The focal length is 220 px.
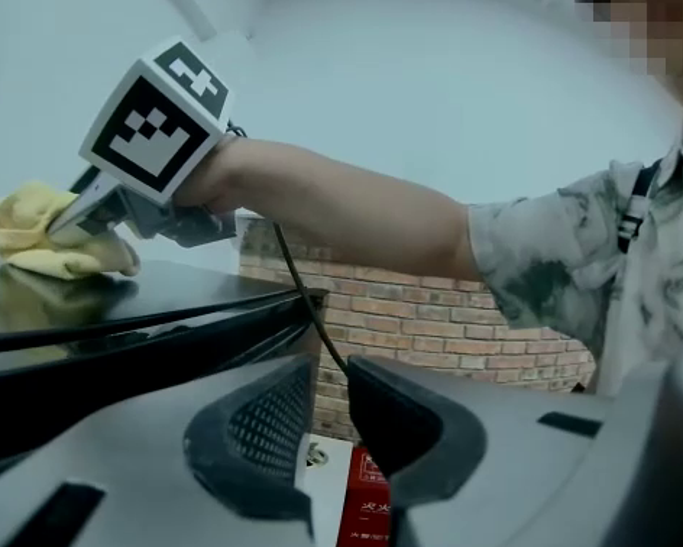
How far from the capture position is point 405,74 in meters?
0.618

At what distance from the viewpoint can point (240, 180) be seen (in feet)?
0.491

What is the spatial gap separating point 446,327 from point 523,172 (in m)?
0.620

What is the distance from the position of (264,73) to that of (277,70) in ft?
0.209

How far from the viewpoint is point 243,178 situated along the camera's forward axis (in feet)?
0.491

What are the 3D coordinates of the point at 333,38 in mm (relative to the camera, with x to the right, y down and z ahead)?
(-24, -1031, 640)

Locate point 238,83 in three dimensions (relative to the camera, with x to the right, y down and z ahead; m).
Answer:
(-0.454, -0.823, 0.682)

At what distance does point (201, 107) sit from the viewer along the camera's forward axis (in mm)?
85

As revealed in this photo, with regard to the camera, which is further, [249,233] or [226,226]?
[249,233]

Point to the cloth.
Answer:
[52, 233]

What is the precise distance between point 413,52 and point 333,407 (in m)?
1.464

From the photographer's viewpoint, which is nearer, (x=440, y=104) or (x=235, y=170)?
(x=235, y=170)

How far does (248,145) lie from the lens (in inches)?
5.52

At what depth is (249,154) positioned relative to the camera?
0.465ft

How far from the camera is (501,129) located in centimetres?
59.1

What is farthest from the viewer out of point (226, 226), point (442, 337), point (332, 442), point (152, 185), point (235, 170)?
point (442, 337)

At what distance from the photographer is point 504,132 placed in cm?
59.1

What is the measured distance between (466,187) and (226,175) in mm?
730
